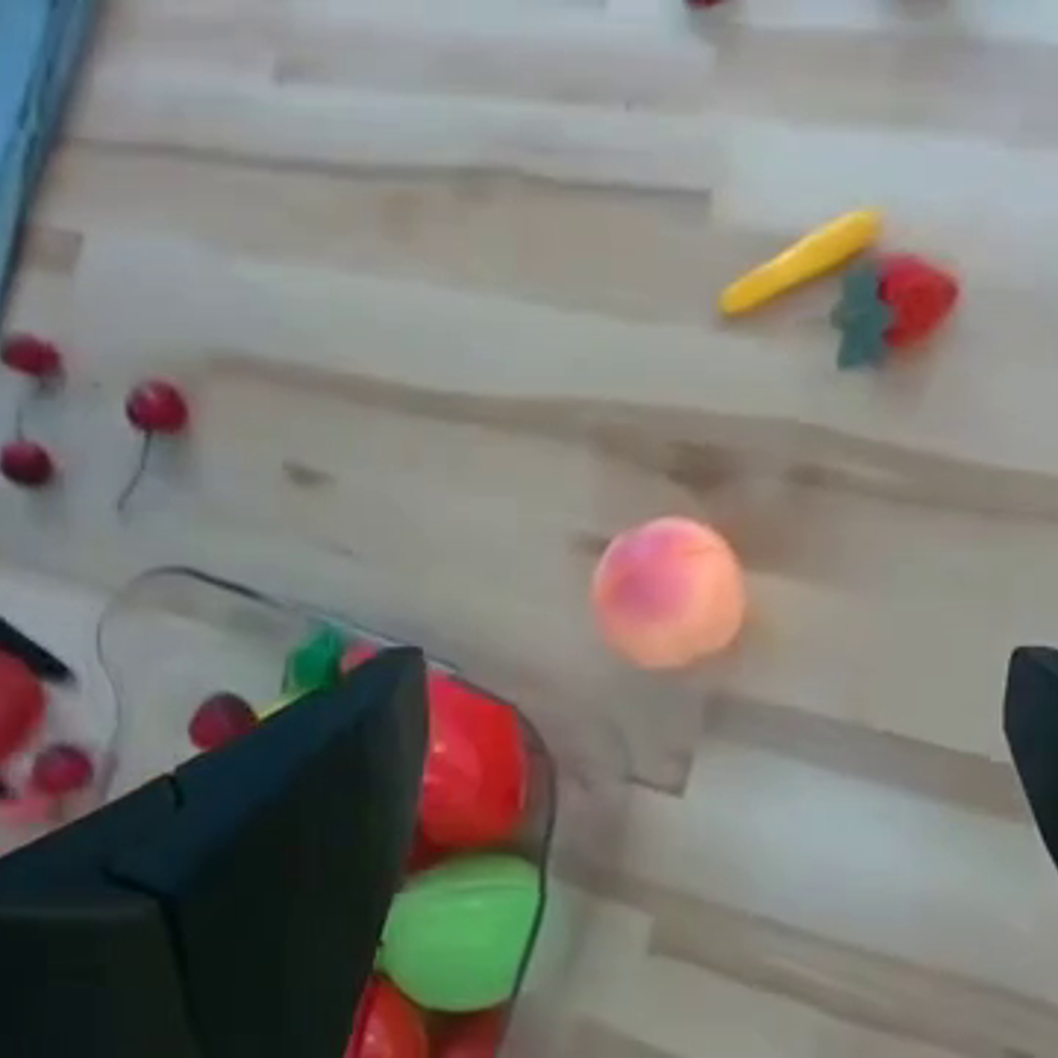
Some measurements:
Question: If you read the image row by row starting at the bottom edge, which of the round pink-orange toy peach or the shiny red ball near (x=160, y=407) comes up first?
A) the round pink-orange toy peach B) the shiny red ball
Answer: A

Question: Turn the picture a quarter turn counterclockwise: would the shiny red ball be below or above the round pink-orange toy peach?
A) below B) above
Answer: A

Question: After rotating the image 180 degrees, would the shiny red ball be shown lower than the round pink-orange toy peach?
A) yes B) no
Answer: A

Question: If x-coordinates increased from the right edge toward the left edge, would the round pink-orange toy peach have a higher x-coordinate than the shiny red ball?
A) no B) yes
Answer: A

